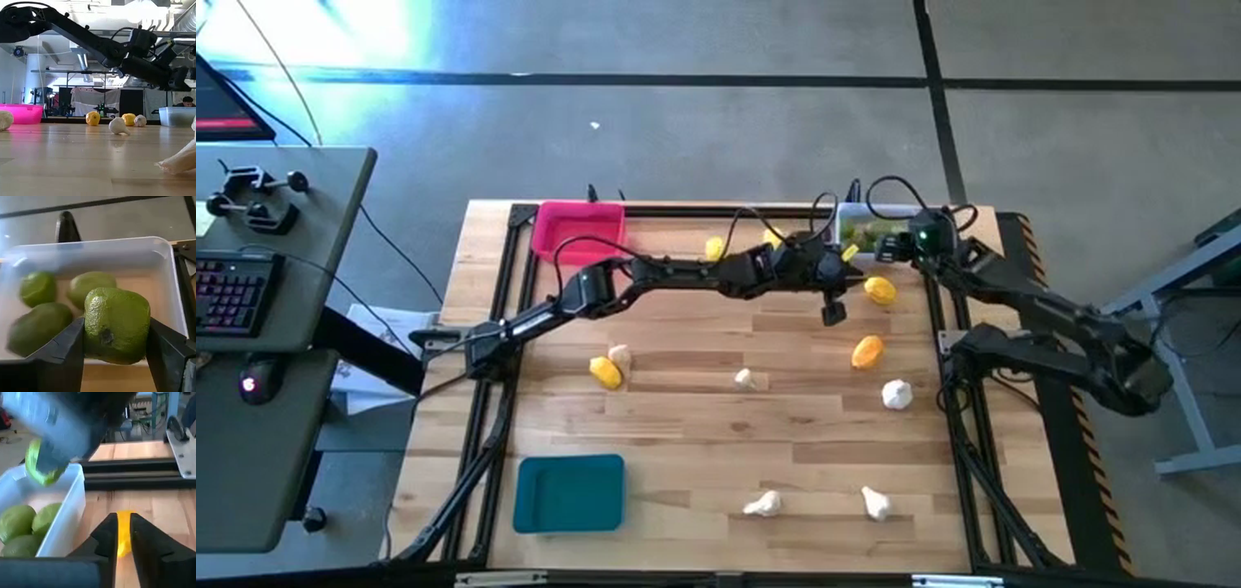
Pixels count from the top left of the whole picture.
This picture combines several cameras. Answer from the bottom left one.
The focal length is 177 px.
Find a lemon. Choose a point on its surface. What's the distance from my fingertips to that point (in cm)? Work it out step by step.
Where the fingertips would meet: at (125, 522), depth ≈ 11.0 cm
Lemon: at (123, 534), depth ≈ 19.0 cm
Ahead = object depth - fingertip depth = 19.0 - 11.0 = 8.0 cm
Right of the fingertips ≈ 0.5 cm
Down from the fingertips ≈ 2.8 cm
Distance = √(ahead² + right² + down²) = √(8.0² + 0.5² + 2.8²) = 8.5 cm
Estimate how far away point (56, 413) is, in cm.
8.3
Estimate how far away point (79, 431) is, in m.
0.09
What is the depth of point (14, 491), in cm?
28.8
